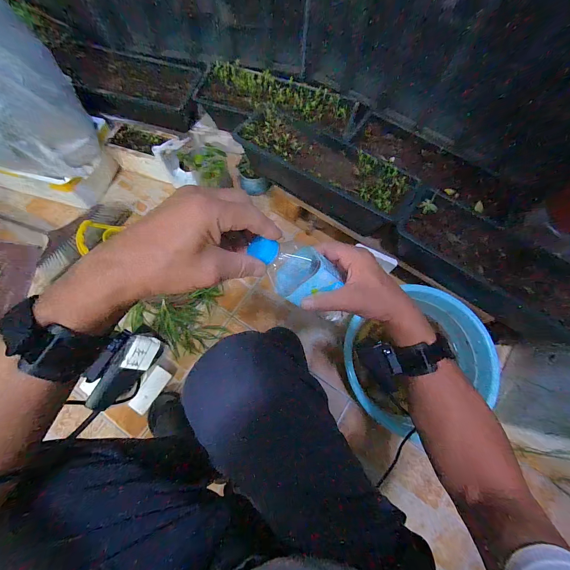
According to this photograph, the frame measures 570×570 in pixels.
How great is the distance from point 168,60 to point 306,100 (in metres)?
0.399

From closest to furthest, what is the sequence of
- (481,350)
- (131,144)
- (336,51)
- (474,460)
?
(474,460)
(481,350)
(336,51)
(131,144)

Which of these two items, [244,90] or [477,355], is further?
[244,90]

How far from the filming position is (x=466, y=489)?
291 mm

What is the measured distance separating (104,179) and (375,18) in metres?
0.830

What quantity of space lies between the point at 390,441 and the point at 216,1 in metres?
1.147

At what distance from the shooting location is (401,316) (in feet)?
0.994

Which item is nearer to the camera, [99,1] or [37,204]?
[99,1]

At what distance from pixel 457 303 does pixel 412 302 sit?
41.4 cm

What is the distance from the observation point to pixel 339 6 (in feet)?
2.106

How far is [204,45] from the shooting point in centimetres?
72.1

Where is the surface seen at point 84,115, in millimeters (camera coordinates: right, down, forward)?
(-529, -447, 708)

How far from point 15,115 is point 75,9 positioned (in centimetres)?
30.6

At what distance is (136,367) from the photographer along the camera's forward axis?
0.222 m

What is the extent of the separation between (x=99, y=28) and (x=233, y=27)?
1.107ft

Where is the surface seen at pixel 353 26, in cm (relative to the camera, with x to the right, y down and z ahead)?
(16.7, -62.9, 65.4)

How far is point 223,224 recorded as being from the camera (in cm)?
21.2

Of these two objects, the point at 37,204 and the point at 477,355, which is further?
the point at 37,204

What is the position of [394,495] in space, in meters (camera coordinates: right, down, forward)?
(0.261, 0.503, 0.644)

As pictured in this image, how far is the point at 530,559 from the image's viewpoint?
0.207m

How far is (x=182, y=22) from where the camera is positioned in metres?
0.695

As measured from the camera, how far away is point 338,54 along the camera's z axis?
2.282 feet

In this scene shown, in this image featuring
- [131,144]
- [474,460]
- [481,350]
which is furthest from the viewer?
[131,144]
